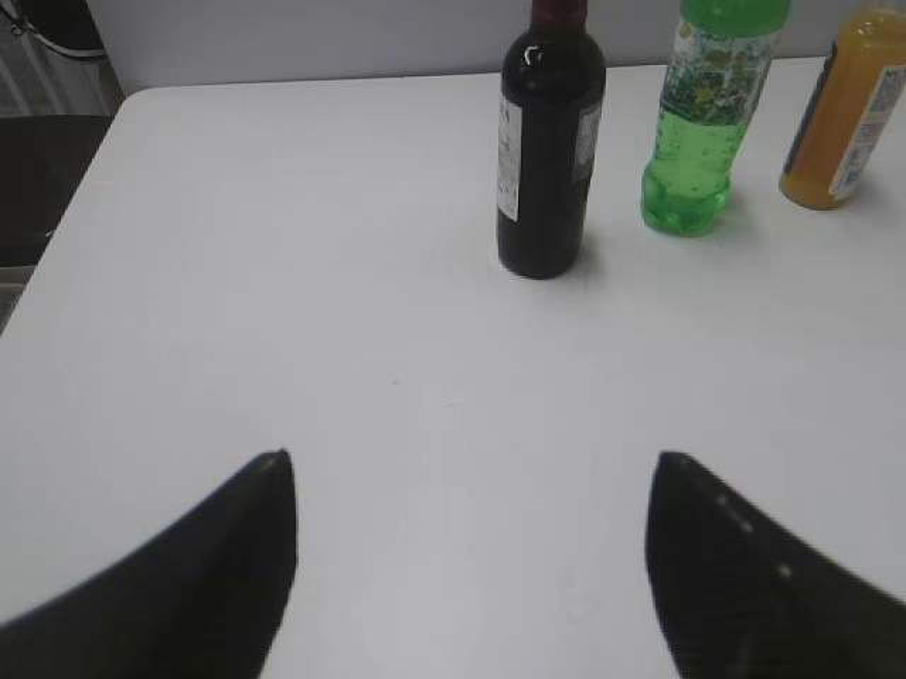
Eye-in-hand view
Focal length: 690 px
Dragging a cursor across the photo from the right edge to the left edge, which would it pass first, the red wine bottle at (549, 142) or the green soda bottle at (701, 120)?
the green soda bottle

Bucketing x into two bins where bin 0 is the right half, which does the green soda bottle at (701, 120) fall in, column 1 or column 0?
column 0

